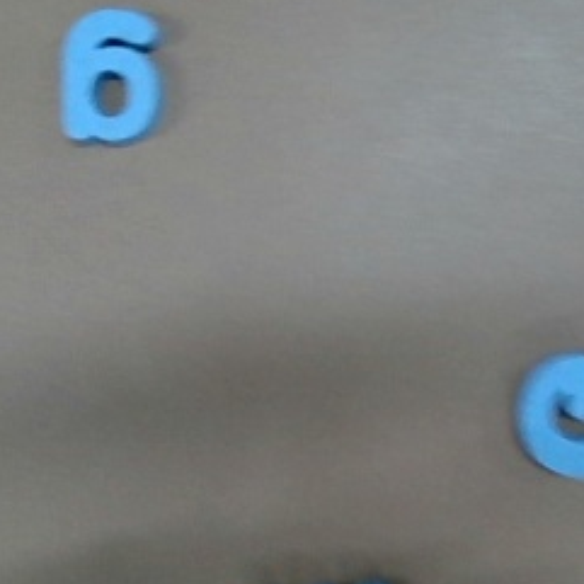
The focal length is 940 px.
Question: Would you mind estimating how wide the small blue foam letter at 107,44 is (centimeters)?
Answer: Approx. 2.4 centimeters.

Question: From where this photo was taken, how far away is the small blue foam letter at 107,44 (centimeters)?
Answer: Approx. 23.0 centimeters.

